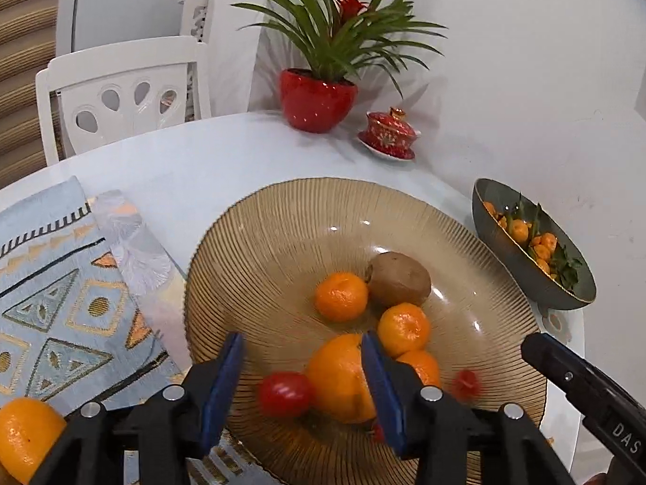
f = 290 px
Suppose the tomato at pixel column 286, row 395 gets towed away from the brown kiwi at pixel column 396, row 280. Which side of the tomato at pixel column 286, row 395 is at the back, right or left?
right

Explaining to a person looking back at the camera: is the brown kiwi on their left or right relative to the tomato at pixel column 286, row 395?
left

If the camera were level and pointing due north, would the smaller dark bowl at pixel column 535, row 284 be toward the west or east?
east

